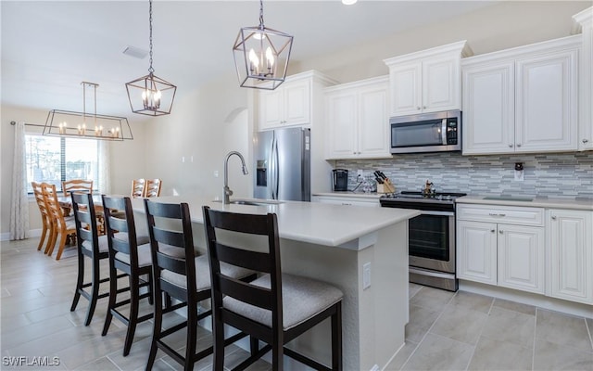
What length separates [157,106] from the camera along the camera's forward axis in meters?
2.82

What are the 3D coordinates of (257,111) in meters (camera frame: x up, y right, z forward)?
(1.10, -0.59, 4.63)

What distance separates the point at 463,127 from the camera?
311cm

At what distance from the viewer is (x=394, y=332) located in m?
1.91

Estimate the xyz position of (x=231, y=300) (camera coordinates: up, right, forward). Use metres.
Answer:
(-0.53, -0.30, 1.41)

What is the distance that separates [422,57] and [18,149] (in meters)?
6.60

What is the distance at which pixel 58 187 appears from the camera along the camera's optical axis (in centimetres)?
612

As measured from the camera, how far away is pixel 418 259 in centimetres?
310

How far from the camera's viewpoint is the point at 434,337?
213 centimetres

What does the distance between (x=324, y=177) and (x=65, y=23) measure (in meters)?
3.44

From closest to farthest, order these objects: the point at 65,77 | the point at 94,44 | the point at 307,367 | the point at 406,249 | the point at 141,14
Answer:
the point at 307,367 < the point at 406,249 < the point at 141,14 < the point at 94,44 < the point at 65,77

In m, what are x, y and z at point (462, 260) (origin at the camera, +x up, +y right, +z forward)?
(-0.70, 1.55, 2.89)

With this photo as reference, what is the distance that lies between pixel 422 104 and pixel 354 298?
8.23 feet

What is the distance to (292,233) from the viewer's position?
4.32ft

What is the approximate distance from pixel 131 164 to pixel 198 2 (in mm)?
5157

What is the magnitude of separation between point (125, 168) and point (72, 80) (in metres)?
2.61

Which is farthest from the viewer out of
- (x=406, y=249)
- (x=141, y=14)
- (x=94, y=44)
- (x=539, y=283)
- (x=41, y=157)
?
(x=41, y=157)

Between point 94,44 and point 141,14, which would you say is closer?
point 141,14

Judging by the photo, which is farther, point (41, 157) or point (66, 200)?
point (41, 157)

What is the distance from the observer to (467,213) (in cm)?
286

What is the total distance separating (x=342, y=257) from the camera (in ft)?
5.05

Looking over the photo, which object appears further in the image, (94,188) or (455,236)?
(94,188)

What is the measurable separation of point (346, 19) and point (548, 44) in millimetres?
1902
